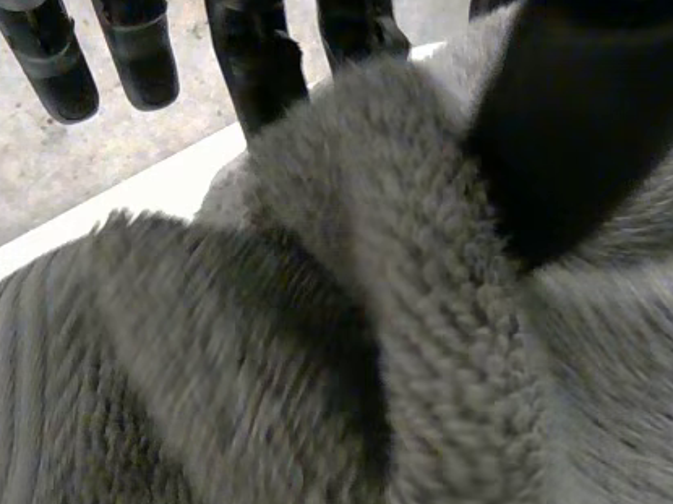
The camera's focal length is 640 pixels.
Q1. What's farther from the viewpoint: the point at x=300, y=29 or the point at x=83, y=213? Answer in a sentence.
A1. It's the point at x=300, y=29.

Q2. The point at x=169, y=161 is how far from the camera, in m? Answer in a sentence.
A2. Its depth is about 0.656 m.

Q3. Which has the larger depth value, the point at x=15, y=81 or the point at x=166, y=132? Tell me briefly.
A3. The point at x=166, y=132, by depth.

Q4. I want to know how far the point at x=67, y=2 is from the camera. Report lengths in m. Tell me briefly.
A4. 0.591 m from the camera.

